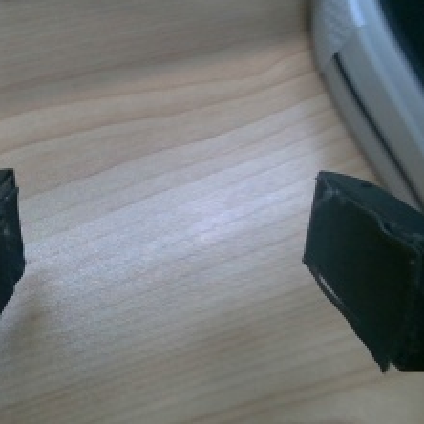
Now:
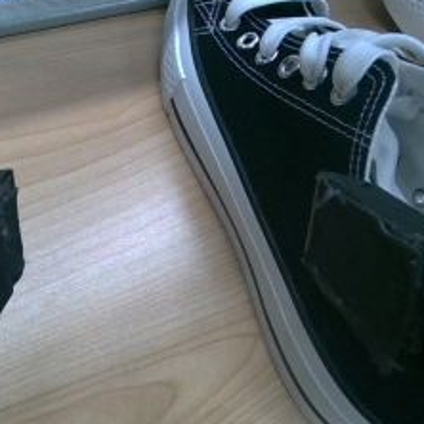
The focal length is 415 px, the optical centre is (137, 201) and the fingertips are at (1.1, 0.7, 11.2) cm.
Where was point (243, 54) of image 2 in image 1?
out of view
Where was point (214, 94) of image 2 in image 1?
[413, 43]
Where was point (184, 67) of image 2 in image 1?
[362, 11]
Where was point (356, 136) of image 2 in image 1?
out of view
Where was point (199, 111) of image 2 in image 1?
[387, 66]
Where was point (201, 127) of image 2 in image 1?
[388, 85]
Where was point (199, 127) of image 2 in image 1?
[384, 86]
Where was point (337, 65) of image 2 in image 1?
out of view
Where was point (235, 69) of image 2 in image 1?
out of view
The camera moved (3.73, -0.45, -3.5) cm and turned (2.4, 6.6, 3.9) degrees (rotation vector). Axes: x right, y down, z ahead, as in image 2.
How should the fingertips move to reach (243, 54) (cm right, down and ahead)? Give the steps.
Same point in image 1: out of view, so can't triangulate
Depth ≈ 18.6 cm
Right of the camera = (x − centre x) × depth / focal length = (243 − 137) × 18.6 / 415 = 4.8 cm
Down from the camera = (y − centre y) × depth / focal length = (54 − 201) × 18.6 / 415 = -6.6 cm
From the fingertips = (right, down, depth) − fingertips = (4.8, -6.6, 18.6) − (1.1, 0.7, 11.2) = (3.7, -7.3, 7.4) cm
Between the fingers? no
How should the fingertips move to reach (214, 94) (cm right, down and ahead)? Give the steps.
Same point in image 1: (413, 43)
Lens distortion: small
Corrected for the turn = (413, 43) rotated by (-2.4, -6.6, -3.9) degrees = (336, 57)
Shift in x = 336 − 214 = 122 px
Pixels from centre = 336 − 137 = 199 px
Depth = (focal length × move right − pixels from centre × move ahead) / shift = (415 × 3.73 − 199 × (-3.5)) / 122 = (1547.95 − (-696.5)) / 122 = 2244.45 / 122 = 18.4 cm
Right of the camera = (x − centre x) × depth / focal length = (214 − 137) × 18.4 / 415 = 3.4 cm
Down from the camera = (y − centre y) × depth / focal length = (94 − 201) × 18.4 / 415 = -4.7 cm
From the fingertips = (right, down, depth) − fingertips = (3.4, -4.7, 18.4) − (1.1, 0.7, 11.2) = (2.3, -5.4, 7.2) cm
Between the fingers? no
